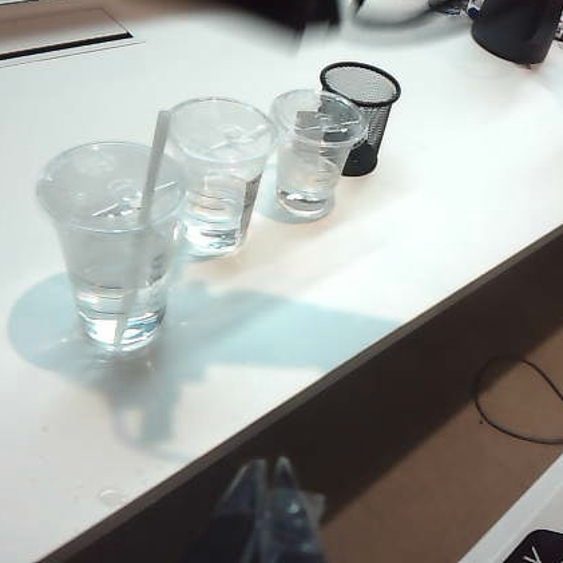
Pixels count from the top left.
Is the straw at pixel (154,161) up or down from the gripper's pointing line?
In the tool frame, the vertical direction toward the straw at pixel (154,161) is down.
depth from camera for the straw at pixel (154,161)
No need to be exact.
It's roughly 0.43 m from the lens.
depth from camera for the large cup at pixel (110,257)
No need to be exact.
It's roughly 0.42 m from the lens.
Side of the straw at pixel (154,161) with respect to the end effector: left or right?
Left.
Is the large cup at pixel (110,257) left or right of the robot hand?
Pretty sure it's left.
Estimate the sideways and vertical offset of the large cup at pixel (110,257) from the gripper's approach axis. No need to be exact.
It's 0.14 m to the left and 0.13 m down.
